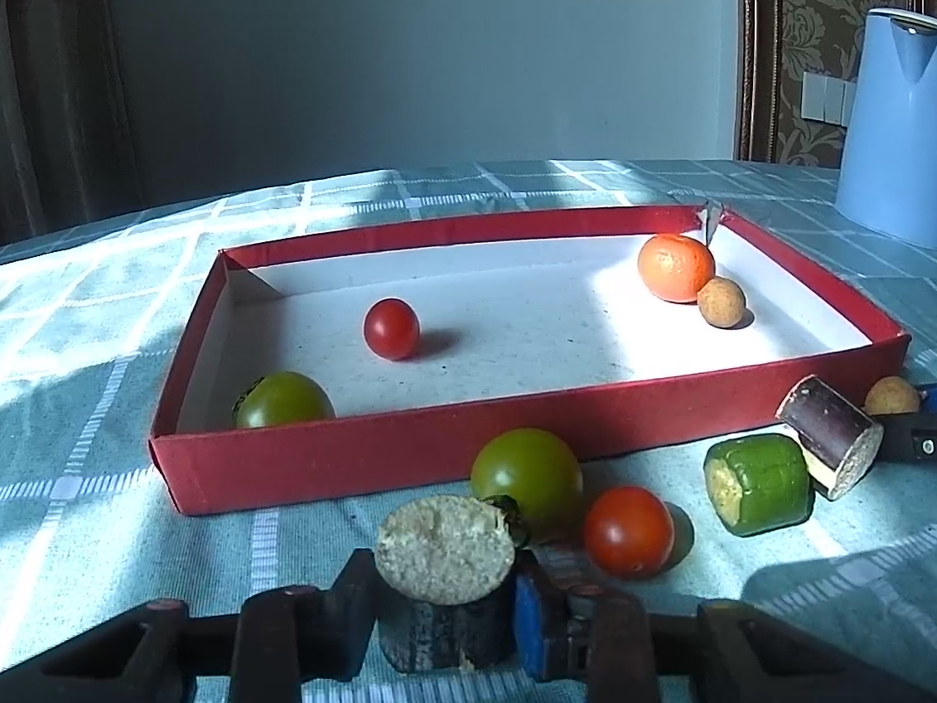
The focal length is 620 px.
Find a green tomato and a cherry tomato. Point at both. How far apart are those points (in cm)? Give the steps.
Green tomato: at (528, 465), depth ~ 17.6 cm
Cherry tomato: at (630, 525), depth ~ 16.7 cm
Difference across the image ~ 3.2 cm
Depth difference = 17.6 - 16.7 = 0.9 cm
Total distance = sqrt(difference across the image**2 + depth difference**2) = sqrt(3.2**2 + 0.9**2) = 3.3 cm
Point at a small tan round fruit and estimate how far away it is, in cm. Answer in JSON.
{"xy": [722, 304], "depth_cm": 29.0}
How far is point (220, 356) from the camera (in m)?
0.29
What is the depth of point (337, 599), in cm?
10.6
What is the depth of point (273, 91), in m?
1.07
